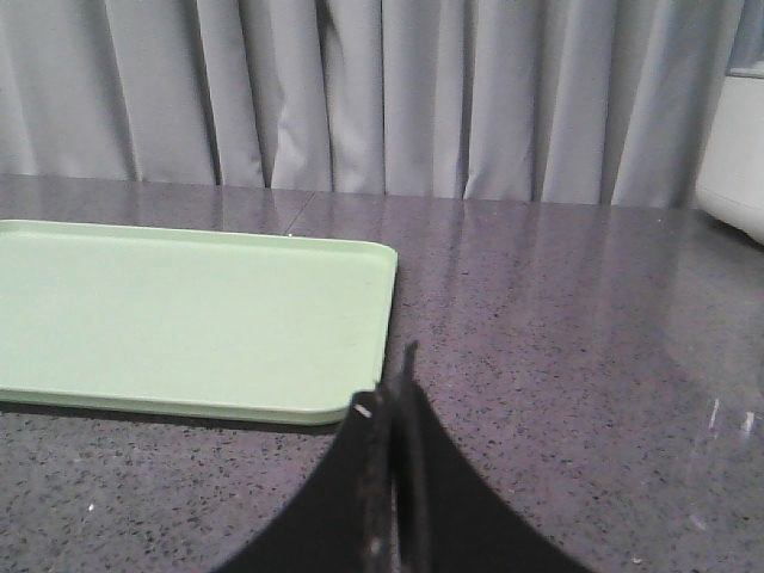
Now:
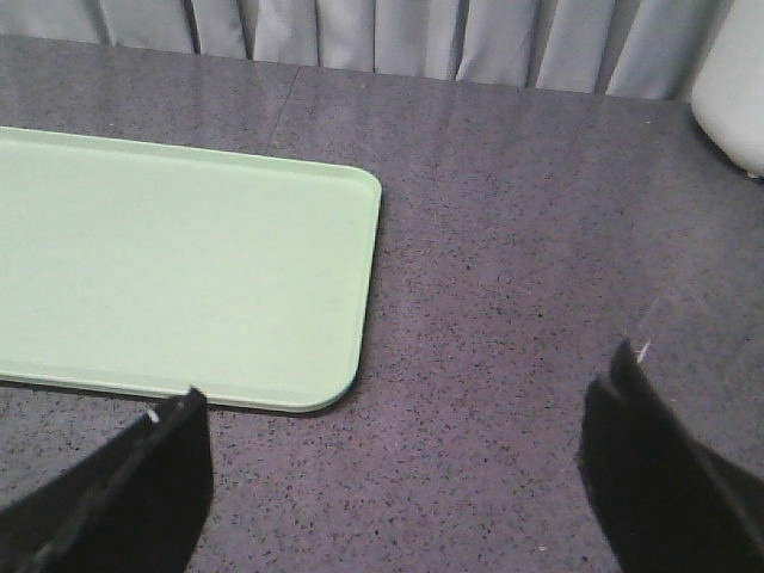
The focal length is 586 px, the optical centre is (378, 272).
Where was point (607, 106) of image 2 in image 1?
[615, 212]
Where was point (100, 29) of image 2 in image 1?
[130, 166]
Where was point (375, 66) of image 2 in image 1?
[386, 188]
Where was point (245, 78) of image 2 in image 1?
[262, 197]
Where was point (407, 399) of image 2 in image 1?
[441, 418]
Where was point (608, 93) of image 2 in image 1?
[613, 203]
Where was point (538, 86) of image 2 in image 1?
[544, 200]
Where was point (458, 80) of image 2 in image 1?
[466, 198]
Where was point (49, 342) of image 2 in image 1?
[31, 369]
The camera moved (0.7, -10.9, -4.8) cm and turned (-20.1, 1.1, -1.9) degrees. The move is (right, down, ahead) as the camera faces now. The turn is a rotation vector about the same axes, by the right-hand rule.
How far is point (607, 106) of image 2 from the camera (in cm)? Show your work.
In image 1: (615, 212)
Lens distortion: small
Without the rotation = (615, 212) rotated by (20.1, -1.1, 1.9) degrees = (631, -3)
Disparity in y = -3 − 106 = -109 px
Pixels from centre = -3 − 272 = -275 px
Depth = (focal length × move down − pixels from centre × move ahead) / disparity = (586 × (-10.9) − (-275) × (-4.8)) / (-109) = (-6387.4 − 1320) / (-109) = -7707.4 / (-109) = 70.7 cm
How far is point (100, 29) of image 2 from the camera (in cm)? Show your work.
In image 1: (130, 166)
Lens distortion: small
Without the rotation = (130, 166) rotated by (20.1, -1.1, 1.9) degrees = (88, -84)
Disparity in y = -84 − 29 = -113 px
Pixels from centre = -84 − 272 = -356 px
Depth = (focal length × move down − pixels from centre × move ahead) / disparity = (586 × (-10.9) − (-356) × (-4.8)) / (-113) = (-6387.4 − 1708.8) / (-113) = -8096.2 / (-113) = 71.6 cm
